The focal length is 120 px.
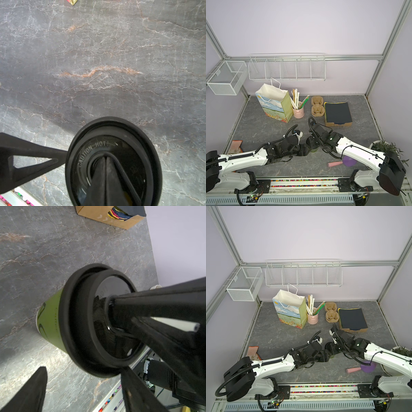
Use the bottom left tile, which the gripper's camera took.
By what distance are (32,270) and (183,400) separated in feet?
1.29

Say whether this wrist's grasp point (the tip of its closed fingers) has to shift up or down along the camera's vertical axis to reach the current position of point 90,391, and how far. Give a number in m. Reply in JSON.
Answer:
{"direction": "down", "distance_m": 0.096}

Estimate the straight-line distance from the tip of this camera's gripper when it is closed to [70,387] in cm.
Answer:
12.6

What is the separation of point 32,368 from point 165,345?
0.528 ft

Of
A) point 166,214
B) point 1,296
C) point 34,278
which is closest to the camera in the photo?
point 1,296

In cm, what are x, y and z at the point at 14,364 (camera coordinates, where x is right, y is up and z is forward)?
(-11.3, -6.7, 13.1)

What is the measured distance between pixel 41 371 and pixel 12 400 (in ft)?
0.08

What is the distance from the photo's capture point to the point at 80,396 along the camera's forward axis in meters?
0.20

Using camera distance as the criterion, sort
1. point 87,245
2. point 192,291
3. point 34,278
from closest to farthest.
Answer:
1. point 192,291
2. point 34,278
3. point 87,245

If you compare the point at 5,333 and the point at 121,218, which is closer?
the point at 5,333

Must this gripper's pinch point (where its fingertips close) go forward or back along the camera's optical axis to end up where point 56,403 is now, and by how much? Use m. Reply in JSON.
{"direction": "forward", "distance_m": 0.076}

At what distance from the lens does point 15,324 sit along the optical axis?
0.14 meters

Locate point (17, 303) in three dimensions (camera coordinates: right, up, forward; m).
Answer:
(-0.116, 0.007, 0.138)

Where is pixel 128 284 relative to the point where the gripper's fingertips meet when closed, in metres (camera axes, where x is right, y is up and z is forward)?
(0.041, 0.071, 0.019)

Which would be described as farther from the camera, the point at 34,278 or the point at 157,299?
the point at 34,278

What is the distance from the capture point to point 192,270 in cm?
50.7

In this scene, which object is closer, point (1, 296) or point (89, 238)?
point (1, 296)

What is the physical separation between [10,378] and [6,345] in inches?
1.56

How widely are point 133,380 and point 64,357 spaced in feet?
0.45

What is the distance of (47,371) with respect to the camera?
163 mm

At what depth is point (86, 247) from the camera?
24.3 cm

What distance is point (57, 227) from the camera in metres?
0.19

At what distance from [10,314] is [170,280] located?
57.8 centimetres

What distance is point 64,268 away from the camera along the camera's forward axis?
198 mm

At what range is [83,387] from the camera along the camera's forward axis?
0.688 feet

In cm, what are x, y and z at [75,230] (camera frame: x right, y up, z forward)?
(-5.7, 14.8, 22.5)

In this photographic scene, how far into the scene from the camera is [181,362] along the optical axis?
0.08m
